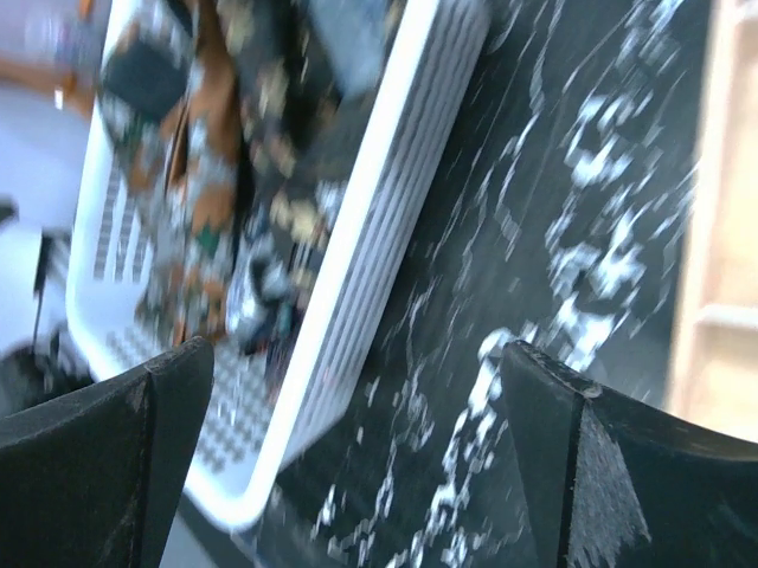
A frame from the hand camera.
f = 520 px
Work out how far left or right the white basket @ (448,32) is from the claw.
right by 1.6 in
